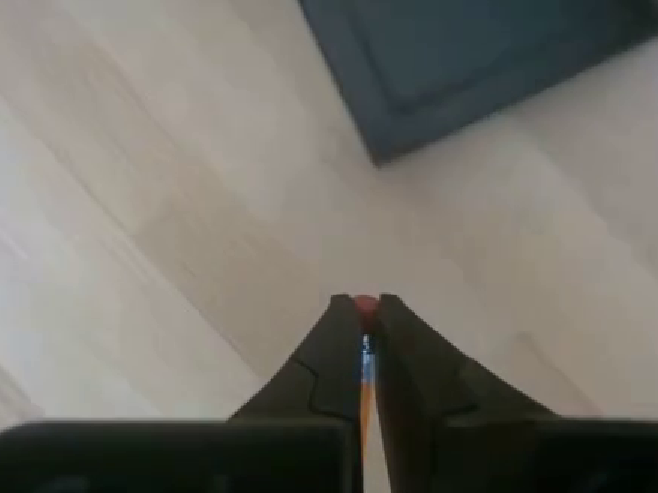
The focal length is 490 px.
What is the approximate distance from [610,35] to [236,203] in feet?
0.478

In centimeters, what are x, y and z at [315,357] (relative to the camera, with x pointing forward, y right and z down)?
(7.2, -0.2, 1.6)

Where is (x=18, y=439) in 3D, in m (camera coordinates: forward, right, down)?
(0.032, -0.021, 0.013)

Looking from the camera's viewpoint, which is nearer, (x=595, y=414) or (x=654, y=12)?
(x=654, y=12)

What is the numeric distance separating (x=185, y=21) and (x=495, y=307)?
0.163m

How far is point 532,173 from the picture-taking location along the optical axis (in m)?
0.175

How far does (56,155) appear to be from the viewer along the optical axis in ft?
0.665

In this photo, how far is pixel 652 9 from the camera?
0.517 ft

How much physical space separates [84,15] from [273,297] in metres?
0.137

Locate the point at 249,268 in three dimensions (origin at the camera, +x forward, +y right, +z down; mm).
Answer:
(198, -33, 9)

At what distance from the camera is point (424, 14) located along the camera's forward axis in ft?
0.552

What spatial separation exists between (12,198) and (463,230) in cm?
19.3

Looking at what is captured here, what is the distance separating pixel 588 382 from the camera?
18.6cm

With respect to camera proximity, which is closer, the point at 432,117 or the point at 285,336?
the point at 432,117

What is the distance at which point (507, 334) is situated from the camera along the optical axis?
18.7 cm

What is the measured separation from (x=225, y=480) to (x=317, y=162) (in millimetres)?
160

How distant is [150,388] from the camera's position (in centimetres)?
21.6

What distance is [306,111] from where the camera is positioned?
7.23 inches

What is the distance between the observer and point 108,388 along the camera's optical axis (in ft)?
0.719

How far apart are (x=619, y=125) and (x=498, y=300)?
75mm
